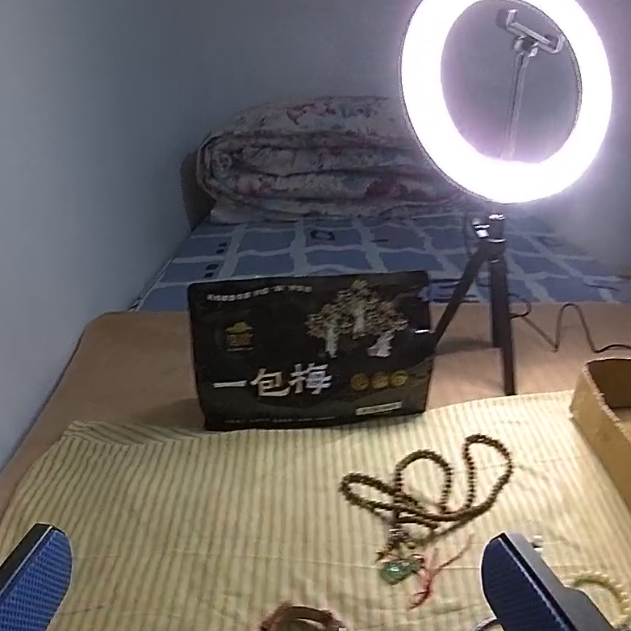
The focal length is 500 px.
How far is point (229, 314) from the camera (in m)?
0.468
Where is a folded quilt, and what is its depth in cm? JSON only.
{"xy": [308, 161], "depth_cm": 119.1}
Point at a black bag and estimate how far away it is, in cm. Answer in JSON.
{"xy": [312, 356], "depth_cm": 48.3}
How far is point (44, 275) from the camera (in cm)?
58.3
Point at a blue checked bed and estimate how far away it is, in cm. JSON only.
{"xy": [351, 244], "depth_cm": 105.5}
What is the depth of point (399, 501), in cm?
40.4
